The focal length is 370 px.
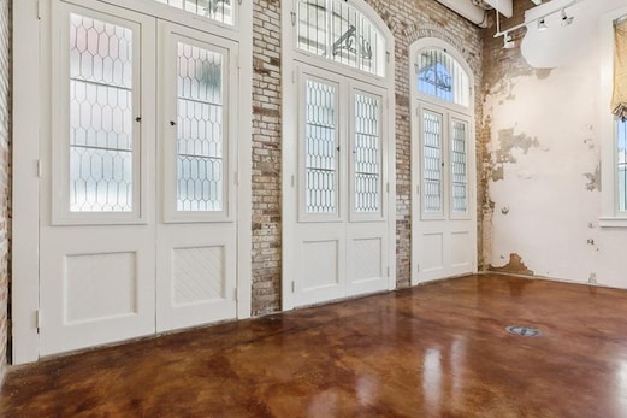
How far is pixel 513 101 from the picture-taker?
5.86 metres

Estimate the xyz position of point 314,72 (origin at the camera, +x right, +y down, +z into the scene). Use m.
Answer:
(0.02, -1.53, 4.19)

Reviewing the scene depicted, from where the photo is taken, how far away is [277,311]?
3870 mm

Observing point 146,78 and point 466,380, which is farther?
point 146,78

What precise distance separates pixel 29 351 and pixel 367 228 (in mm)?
3385

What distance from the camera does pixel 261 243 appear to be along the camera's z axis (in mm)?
3792

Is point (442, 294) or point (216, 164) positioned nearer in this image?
point (216, 164)

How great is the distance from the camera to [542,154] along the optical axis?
18.0ft

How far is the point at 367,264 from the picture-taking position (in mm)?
4645

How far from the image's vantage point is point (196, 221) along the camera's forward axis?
340 centimetres

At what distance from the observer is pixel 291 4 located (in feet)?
13.2

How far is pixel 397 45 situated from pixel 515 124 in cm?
245

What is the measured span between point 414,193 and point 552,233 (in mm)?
2269

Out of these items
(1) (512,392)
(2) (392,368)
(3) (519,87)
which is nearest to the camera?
(1) (512,392)

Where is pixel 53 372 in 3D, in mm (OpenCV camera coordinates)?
(-1703, 1080, 2515)

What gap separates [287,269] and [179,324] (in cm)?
115

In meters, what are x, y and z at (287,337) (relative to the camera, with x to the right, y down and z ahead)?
(-0.21, 1.08, 3.07)

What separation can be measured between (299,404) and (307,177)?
8.47 ft

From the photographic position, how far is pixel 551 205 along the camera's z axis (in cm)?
536

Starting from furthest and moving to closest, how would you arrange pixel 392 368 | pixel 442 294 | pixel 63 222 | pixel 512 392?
pixel 442 294 > pixel 63 222 > pixel 392 368 > pixel 512 392

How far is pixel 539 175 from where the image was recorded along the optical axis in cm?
550

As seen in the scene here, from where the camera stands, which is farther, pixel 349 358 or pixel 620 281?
pixel 620 281

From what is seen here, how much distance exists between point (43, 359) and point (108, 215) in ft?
3.63
